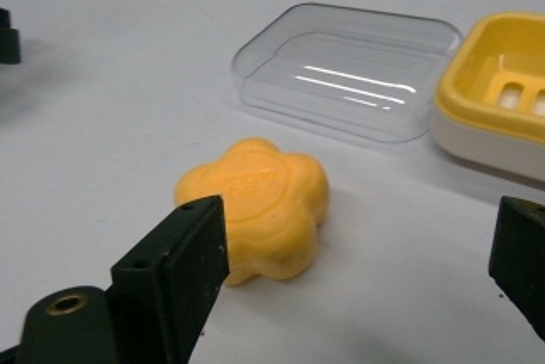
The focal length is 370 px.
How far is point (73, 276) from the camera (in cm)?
16.8
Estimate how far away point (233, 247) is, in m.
0.133
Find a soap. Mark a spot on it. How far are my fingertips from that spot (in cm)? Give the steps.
Where the fingertips would meet: pixel (355, 232), depth: about 11.2 cm
Soap: pixel (258, 206), depth: about 13.5 cm
Forward = object depth - fingertip depth = 13.5 - 11.2 = 2.3 cm
Right of the fingertips: about -3.4 cm
Down from the fingertips: about -0.8 cm
Distance = sqrt(forward^2 + right^2 + down^2) = sqrt(2.3^2 + (-3.4)^2 + (-0.8)^2) = 4.2 cm
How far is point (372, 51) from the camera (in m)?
0.256
